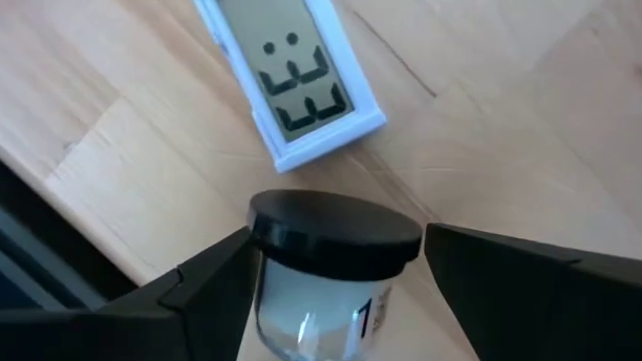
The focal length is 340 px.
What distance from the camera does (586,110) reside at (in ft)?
0.36

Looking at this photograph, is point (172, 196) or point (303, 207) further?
point (172, 196)

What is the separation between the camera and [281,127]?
0.325 ft

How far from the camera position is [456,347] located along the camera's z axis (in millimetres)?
123

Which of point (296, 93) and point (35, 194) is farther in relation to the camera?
point (35, 194)

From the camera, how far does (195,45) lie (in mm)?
109

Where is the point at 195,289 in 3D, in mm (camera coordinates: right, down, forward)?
(-24, 21, 64)

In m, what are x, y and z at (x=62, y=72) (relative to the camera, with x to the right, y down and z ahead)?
(-0.086, -0.036, 0.112)

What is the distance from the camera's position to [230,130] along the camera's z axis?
113 mm

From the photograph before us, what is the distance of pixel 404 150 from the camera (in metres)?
0.11

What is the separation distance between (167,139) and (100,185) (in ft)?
0.10

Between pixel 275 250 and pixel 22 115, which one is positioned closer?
pixel 275 250

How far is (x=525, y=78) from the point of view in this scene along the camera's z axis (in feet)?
0.36

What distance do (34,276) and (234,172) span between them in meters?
0.08

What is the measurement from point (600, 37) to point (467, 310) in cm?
9.4

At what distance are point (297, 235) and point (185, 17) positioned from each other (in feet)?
0.27

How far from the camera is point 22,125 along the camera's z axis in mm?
115

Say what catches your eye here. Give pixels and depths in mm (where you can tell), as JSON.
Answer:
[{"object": "white digital clock", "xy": [297, 72], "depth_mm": 98}, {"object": "small clear jar", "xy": [317, 311]}]
